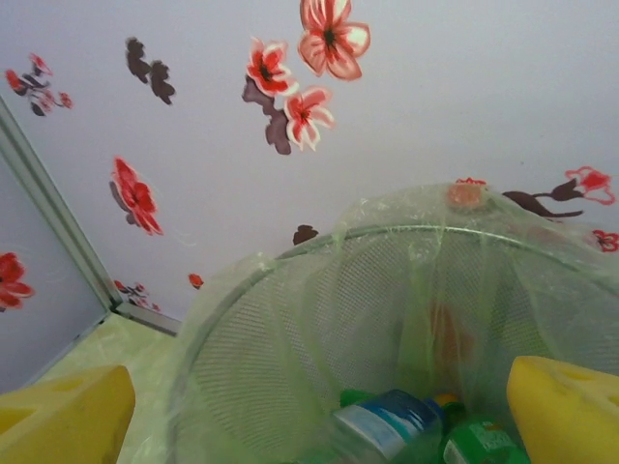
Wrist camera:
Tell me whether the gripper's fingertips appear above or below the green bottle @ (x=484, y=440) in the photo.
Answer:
above
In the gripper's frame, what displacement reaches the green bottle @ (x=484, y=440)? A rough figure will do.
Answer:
right 13 cm, down 19 cm, forward 12 cm
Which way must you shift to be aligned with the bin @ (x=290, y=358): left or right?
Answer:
left
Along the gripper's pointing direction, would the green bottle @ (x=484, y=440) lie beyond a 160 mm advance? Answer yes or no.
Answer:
no
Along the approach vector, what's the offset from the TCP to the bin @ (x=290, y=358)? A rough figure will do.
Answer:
around 16 cm
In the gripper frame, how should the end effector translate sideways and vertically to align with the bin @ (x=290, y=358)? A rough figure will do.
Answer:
left 2 cm, down 15 cm
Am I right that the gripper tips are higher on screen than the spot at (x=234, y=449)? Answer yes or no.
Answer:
yes
